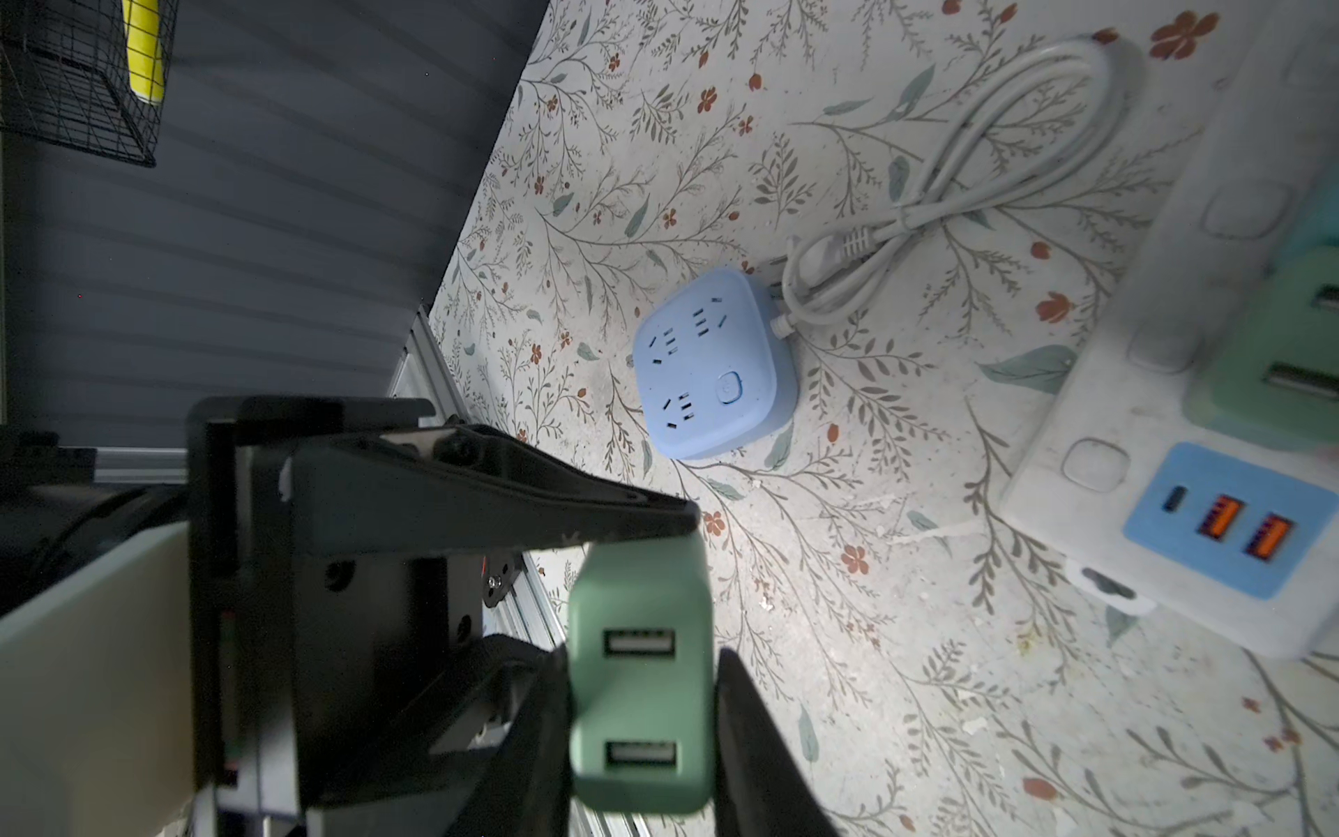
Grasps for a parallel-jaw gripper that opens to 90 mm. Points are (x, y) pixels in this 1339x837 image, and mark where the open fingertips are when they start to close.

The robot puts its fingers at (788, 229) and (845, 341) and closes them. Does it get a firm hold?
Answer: Yes

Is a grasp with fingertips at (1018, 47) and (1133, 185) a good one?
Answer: No

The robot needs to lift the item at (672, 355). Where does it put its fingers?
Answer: [[797, 218], [853, 341]]

